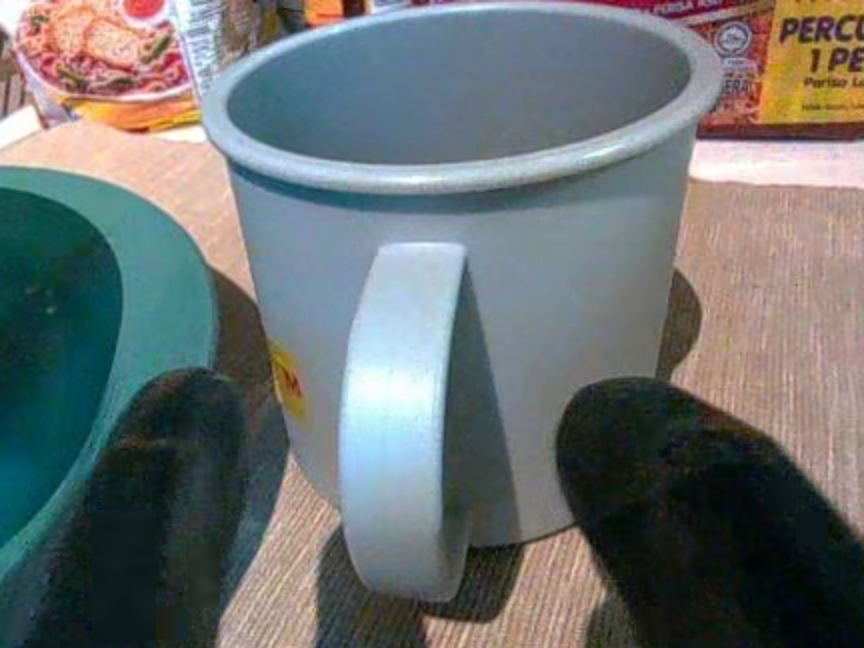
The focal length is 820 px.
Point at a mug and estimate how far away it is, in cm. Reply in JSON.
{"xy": [459, 255], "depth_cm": 10.6}
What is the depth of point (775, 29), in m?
0.25
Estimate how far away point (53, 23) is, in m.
0.34
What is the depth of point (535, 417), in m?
0.13
